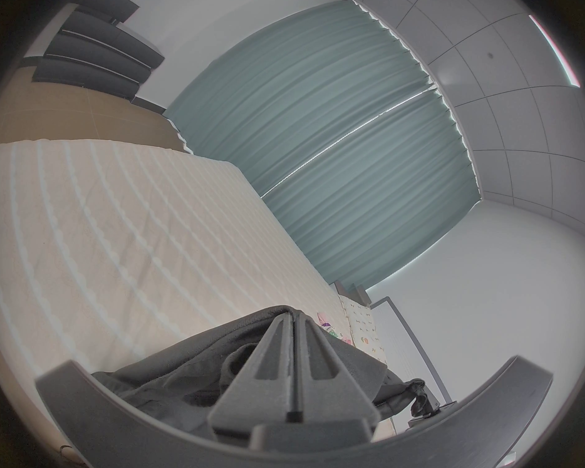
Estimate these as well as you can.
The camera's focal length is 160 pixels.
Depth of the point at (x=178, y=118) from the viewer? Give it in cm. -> 140.2 cm
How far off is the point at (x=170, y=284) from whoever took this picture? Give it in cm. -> 27.5 cm
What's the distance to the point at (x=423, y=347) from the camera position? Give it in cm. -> 90.3 cm
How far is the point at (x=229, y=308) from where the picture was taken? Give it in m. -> 0.378 m
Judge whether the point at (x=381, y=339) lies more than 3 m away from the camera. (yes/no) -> no
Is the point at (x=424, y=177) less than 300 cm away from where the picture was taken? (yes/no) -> yes
